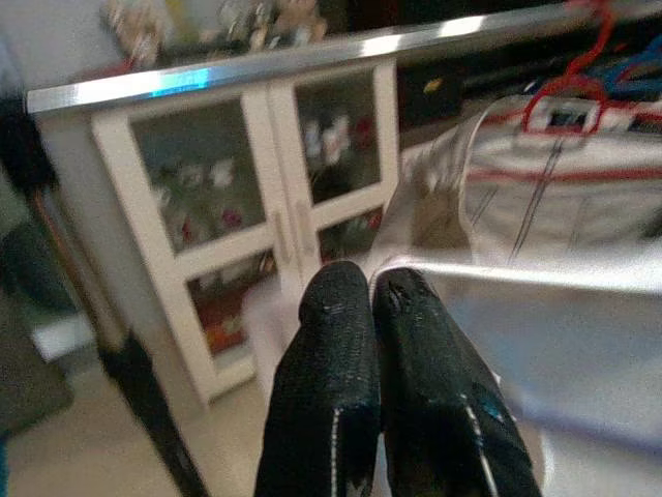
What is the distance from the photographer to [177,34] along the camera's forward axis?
0.984 m

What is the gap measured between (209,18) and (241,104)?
284mm

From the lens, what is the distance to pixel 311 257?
1134mm

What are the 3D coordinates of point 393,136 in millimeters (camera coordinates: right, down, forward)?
(160, -311, 1146)

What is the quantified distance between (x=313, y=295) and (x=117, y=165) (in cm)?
87.2

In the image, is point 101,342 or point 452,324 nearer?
point 452,324

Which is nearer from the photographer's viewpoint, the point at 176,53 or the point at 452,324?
the point at 452,324

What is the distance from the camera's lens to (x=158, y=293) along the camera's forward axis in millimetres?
940

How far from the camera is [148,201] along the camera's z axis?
0.869m

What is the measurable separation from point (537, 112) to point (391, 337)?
484 mm

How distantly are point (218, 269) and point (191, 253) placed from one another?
11.5 cm

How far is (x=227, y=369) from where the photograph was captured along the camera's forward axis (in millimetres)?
1112

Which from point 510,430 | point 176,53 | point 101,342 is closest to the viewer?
point 510,430

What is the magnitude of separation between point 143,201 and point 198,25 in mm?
469

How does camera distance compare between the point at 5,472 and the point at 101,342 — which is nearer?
the point at 101,342

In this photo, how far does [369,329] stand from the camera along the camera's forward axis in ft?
0.232

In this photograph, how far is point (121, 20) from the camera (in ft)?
3.070

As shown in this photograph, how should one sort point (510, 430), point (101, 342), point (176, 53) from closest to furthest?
point (510, 430), point (101, 342), point (176, 53)

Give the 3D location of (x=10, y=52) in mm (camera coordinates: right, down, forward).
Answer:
(-692, -423, 888)

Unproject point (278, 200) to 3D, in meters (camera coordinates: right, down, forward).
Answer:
(-0.137, -0.120, 1.023)

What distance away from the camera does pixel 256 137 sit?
942 millimetres

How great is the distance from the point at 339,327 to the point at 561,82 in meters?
0.490

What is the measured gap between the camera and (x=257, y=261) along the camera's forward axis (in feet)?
3.619
